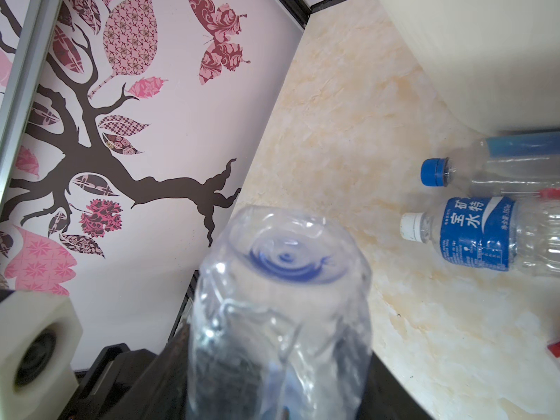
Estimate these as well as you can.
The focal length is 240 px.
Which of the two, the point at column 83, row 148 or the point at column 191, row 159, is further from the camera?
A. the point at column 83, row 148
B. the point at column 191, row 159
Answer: B. the point at column 191, row 159
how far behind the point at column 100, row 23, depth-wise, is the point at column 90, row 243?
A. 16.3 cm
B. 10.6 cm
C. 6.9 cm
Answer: B. 10.6 cm
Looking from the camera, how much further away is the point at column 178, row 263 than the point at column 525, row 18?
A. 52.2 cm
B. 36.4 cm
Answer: A. 52.2 cm
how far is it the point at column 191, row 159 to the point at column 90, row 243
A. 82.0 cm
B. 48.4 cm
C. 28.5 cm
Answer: C. 28.5 cm
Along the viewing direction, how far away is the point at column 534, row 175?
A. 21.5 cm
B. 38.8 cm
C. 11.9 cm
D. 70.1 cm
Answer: A. 21.5 cm
